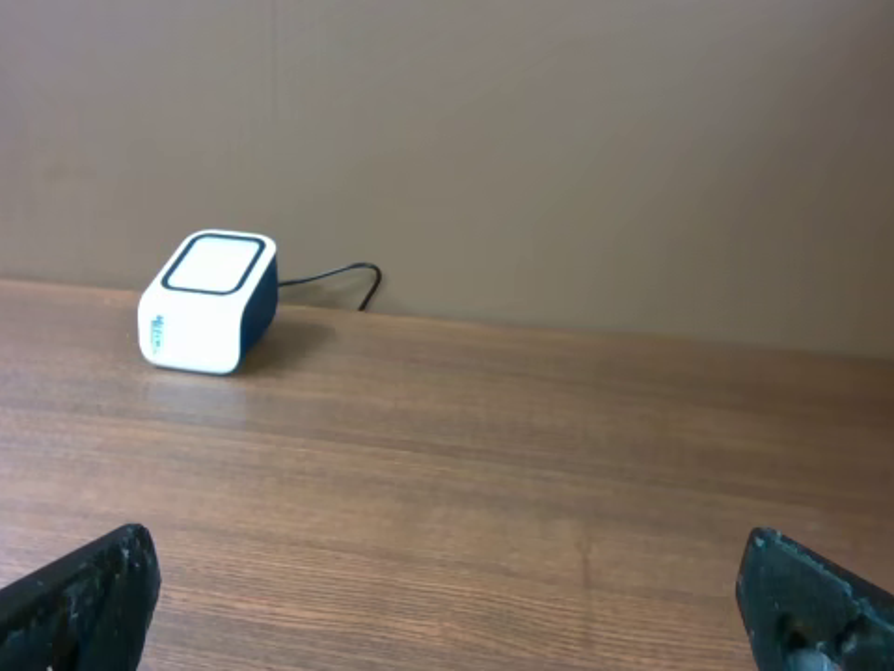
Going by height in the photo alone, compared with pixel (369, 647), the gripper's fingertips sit higher.
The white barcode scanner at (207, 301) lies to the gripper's left.
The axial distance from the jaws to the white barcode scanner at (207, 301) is 0.387 meters.
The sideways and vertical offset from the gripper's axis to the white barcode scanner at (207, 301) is 0.200 meters left and 0.110 meters down.
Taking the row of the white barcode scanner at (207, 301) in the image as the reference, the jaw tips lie below it.
